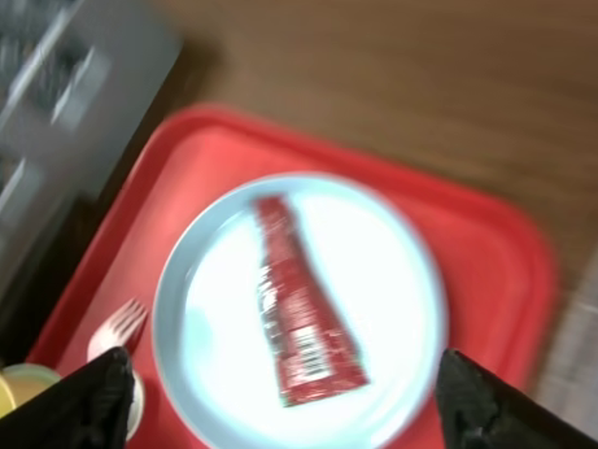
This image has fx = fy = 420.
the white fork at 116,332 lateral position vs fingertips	4.8 inches left
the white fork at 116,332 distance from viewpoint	11.8 inches
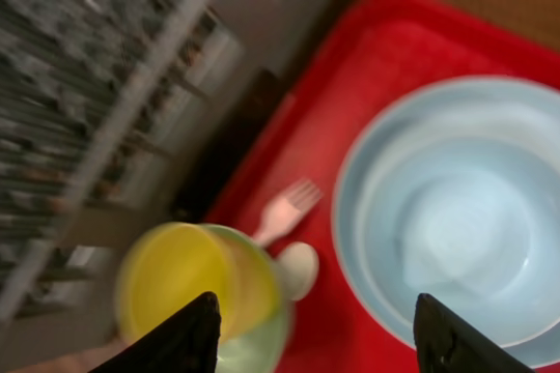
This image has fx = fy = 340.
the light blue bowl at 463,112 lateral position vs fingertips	3.9 inches right
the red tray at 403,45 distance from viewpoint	10.3 inches
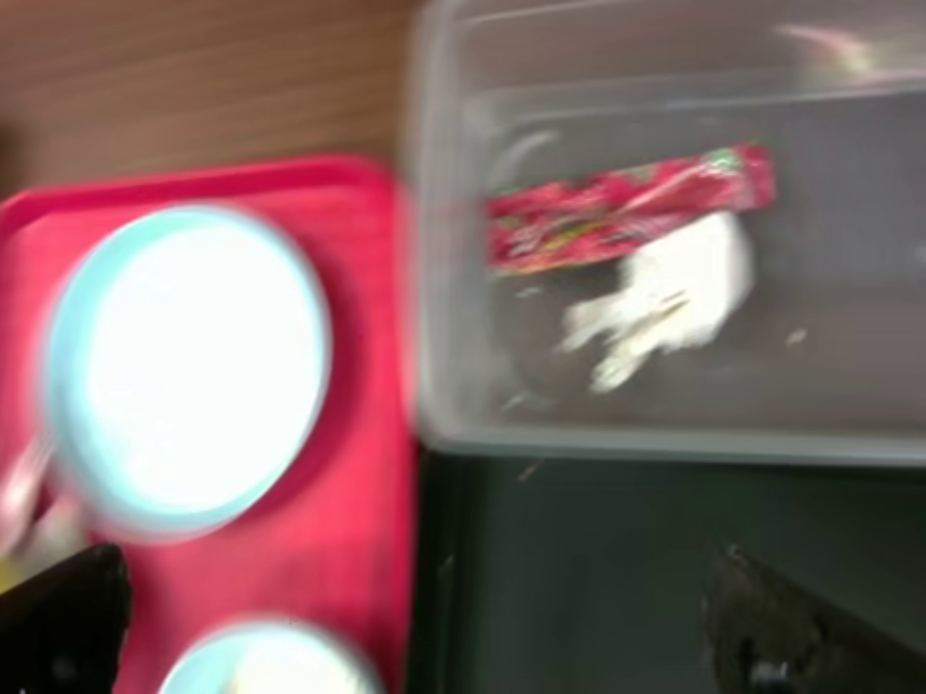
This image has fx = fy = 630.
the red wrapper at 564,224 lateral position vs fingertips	2.9 inches right
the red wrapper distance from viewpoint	12.3 inches
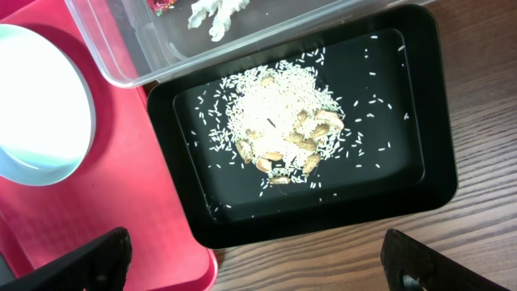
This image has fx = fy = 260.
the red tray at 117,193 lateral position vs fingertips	7.0 inches left
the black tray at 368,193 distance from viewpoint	11.3 inches
